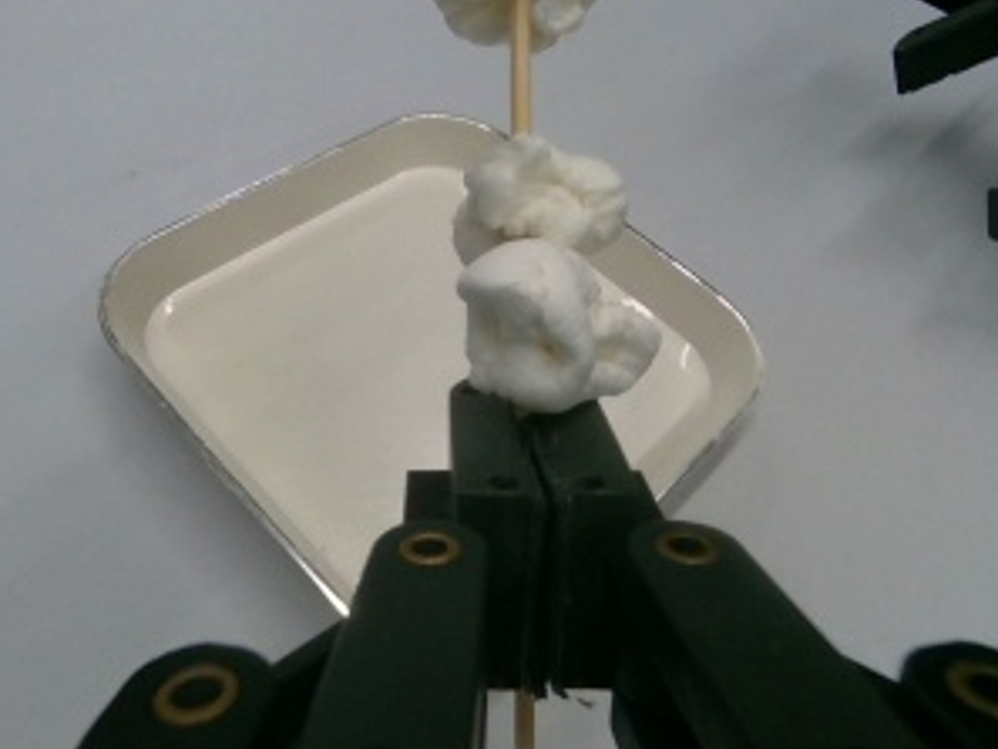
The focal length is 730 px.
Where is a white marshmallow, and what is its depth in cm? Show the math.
Pixel: (546, 196)
Opposite edges: (469, 199), (624, 191)
Span in pixels = sqrt((624 - 469)^2 + (199 - 191)^2) = 155 px
Physical span: about 2.3 cm
Depth = focal length * physical span / span in pixels = 730 * 2.3 / 155 = 10.8 cm
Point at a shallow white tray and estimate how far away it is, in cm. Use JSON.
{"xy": [283, 310], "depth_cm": 22.2}
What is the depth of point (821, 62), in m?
0.357
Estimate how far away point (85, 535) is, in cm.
17.7
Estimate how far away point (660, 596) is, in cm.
6.5
